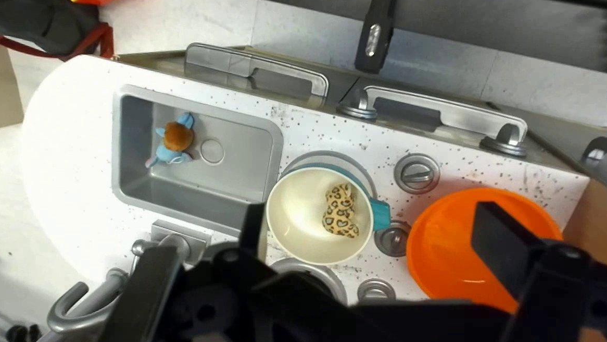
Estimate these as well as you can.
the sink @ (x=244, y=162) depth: 586 mm
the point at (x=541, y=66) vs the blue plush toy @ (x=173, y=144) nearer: the blue plush toy @ (x=173, y=144)
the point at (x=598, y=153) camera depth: 502 mm
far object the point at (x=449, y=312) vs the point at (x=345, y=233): the point at (x=345, y=233)
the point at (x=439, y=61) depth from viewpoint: 906 mm
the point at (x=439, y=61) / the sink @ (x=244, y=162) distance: 578 mm
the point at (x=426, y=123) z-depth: 526 mm
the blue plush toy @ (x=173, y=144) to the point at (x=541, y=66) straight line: 819 mm
